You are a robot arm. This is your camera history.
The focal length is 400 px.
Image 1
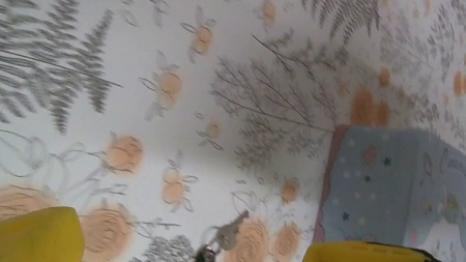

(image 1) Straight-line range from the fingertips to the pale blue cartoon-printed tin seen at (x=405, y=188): 22 centimeters.
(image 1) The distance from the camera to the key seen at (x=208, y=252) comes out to 24 centimeters.
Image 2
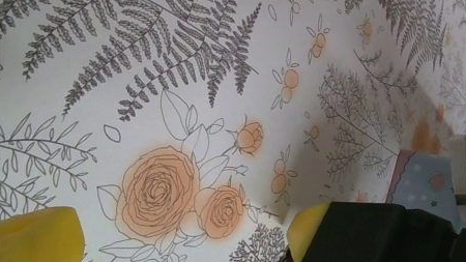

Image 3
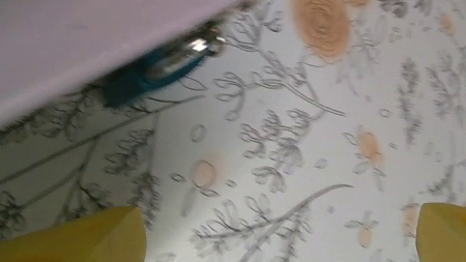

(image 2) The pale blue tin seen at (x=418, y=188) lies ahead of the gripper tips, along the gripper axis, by 19 centimeters.
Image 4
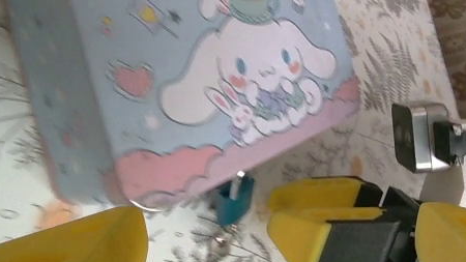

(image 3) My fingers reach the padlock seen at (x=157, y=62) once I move 3 centimeters left, 3 centimeters up and 2 centimeters forward.
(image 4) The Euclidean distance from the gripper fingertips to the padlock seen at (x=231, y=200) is 15 centimeters.
